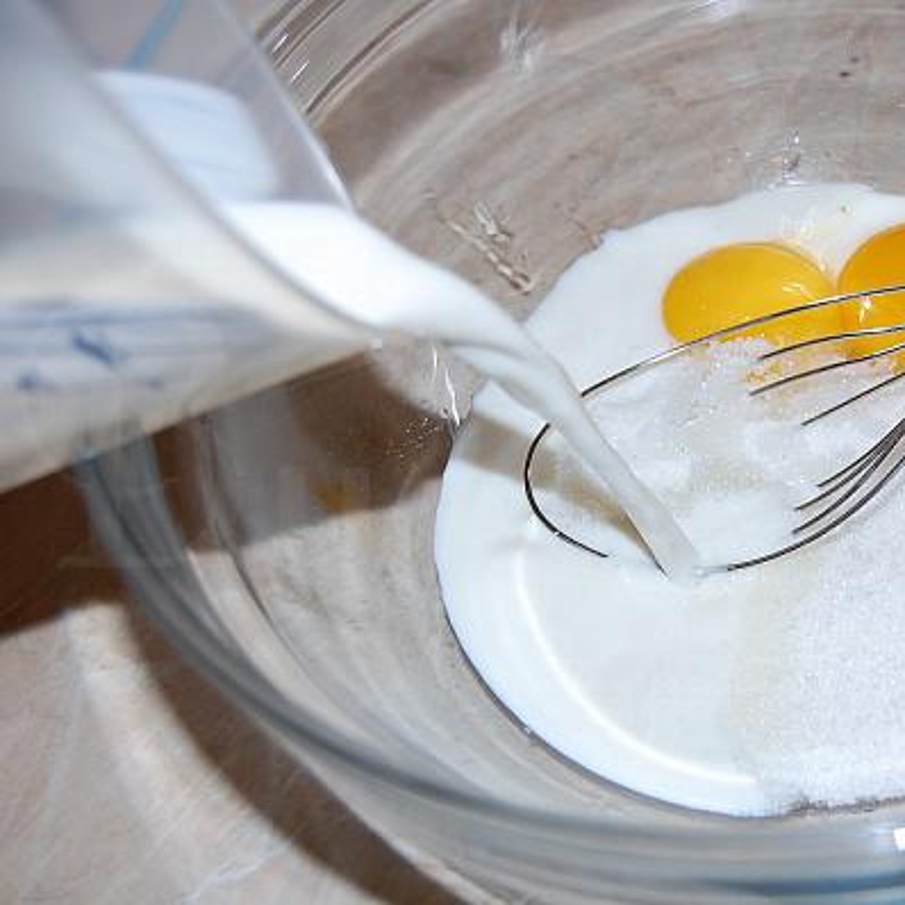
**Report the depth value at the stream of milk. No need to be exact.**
approx. 401 millimetres

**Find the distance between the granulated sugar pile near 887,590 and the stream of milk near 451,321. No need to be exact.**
approx. 113 millimetres

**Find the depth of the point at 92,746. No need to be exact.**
approx. 471 millimetres

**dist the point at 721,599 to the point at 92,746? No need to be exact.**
approx. 130 millimetres

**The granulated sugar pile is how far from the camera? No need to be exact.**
approx. 464 millimetres

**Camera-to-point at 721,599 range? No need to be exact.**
approx. 471 millimetres

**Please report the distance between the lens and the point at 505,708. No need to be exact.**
approx. 467 millimetres

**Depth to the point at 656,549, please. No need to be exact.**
approx. 467 millimetres

